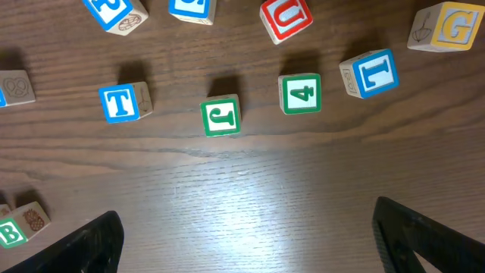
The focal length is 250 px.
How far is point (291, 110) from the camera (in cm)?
19.9
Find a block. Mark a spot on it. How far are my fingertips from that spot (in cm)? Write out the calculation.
Where the fingertips would meet: pixel (239, 225), depth ≈ 9.5 cm
Block: pixel (125, 98), depth ≈ 20.2 cm
Forward = object depth − fingertip depth = 20.2 − 9.5 = 10.7 cm
Right of the fingertips ≈ -9.4 cm
Down from the fingertips ≈ -6.6 cm
Distance = √(forward² + right² + down²) = √(10.7² + (-9.4)² + (-6.6)²) = 15.7 cm
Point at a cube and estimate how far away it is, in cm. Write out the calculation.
Location: (369, 71)
Edges: (363, 54), (375, 94)
Size in the image = √((375 − 363)² + (94 − 54)²) = 42 px
Actual size ≈ 3.2 cm
Distance from the camera = focal length × actual size ÷ size in the image = 250 × 3.2 ÷ 42 = 19.0 cm
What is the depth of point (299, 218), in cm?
25.9
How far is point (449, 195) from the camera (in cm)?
24.4
